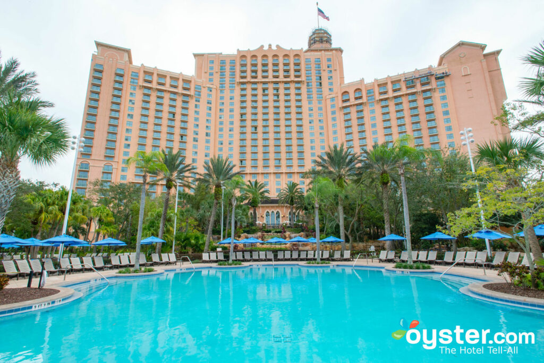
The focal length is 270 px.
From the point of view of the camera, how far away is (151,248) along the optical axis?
24391 millimetres

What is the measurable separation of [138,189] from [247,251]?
20870 mm

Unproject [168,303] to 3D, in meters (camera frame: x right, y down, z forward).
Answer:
(-3.49, 4.11, 9.03)

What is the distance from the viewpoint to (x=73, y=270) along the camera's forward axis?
16.3m

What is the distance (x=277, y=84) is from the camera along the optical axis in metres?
72.0

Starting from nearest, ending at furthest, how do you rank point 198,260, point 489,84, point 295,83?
point 198,260, point 489,84, point 295,83

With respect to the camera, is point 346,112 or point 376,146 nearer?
point 376,146

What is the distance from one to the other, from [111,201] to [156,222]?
10.8 meters

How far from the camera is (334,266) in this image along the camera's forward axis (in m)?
20.2

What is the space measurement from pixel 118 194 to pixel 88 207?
30.0 feet

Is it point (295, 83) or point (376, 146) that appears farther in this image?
point (295, 83)

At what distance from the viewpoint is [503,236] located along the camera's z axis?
10.7 metres

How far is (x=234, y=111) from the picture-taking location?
231ft

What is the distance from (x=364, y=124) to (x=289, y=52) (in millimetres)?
28584

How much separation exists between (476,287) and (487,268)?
831cm

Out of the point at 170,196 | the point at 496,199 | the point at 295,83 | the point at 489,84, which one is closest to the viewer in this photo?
the point at 496,199

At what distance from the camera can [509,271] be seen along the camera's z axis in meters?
8.92

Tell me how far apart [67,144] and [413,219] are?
2974 cm

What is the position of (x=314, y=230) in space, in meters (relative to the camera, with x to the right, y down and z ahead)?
(6.18, 7.23, 39.28)

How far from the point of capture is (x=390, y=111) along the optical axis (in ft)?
208

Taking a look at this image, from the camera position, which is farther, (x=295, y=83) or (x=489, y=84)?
(x=295, y=83)

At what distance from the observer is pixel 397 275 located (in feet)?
49.4

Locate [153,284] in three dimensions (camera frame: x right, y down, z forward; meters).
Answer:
(-5.70, 4.97, 12.95)
